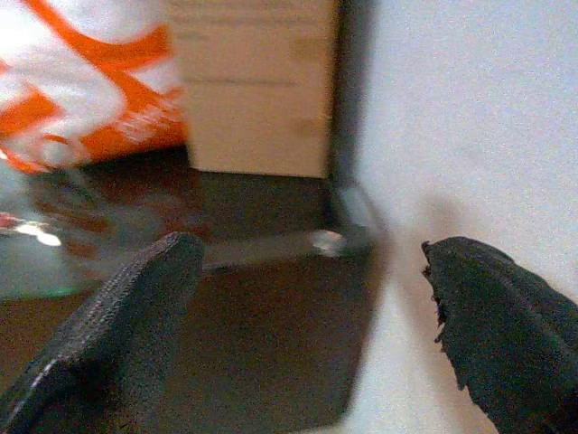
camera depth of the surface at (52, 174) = 47.0 cm
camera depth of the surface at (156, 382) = 7.2 cm
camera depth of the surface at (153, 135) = 46.0 cm
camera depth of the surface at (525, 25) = 17.4 cm
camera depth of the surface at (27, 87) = 40.0 cm
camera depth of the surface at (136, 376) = 6.6 cm
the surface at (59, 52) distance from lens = 38.3 cm
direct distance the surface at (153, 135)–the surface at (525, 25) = 40.2 cm
